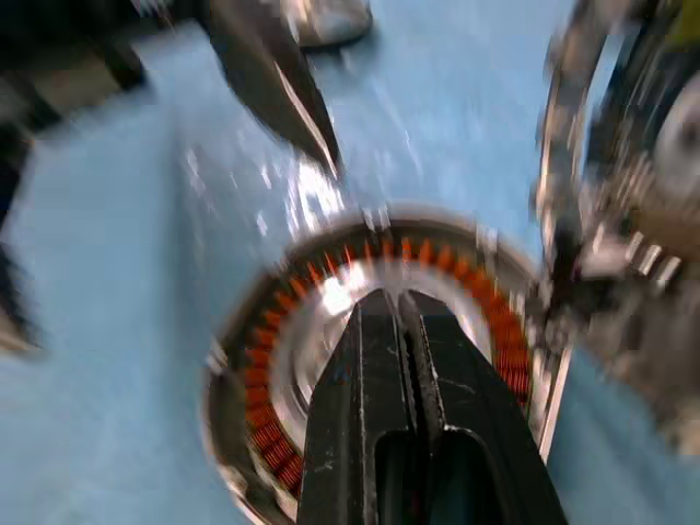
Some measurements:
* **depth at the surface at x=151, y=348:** 17.6 cm
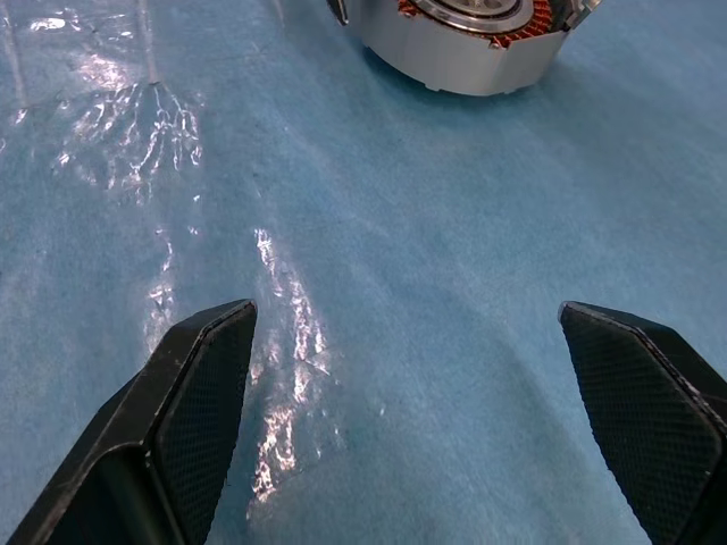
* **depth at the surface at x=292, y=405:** 12.2 cm
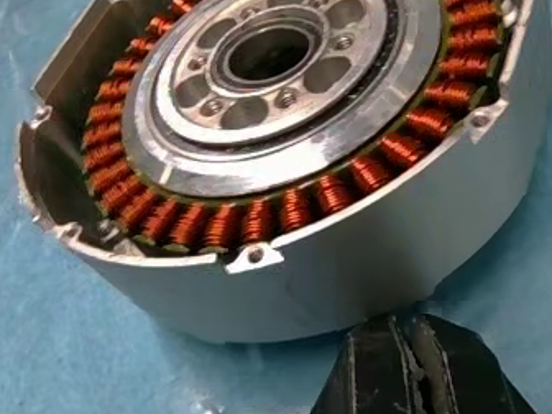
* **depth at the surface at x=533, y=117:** 9.6 cm
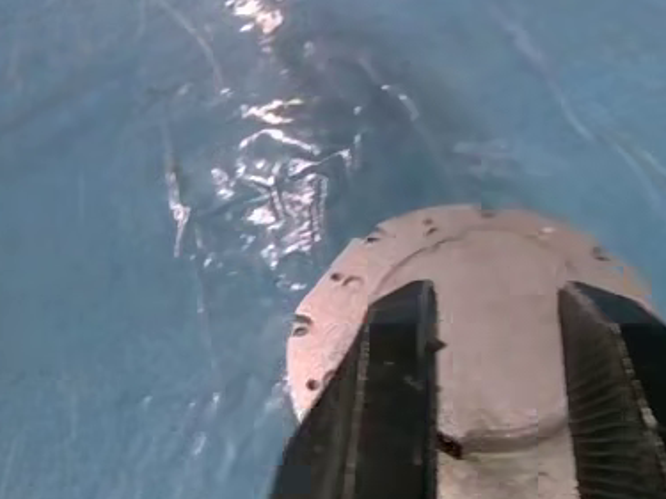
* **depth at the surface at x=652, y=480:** 6.2 cm
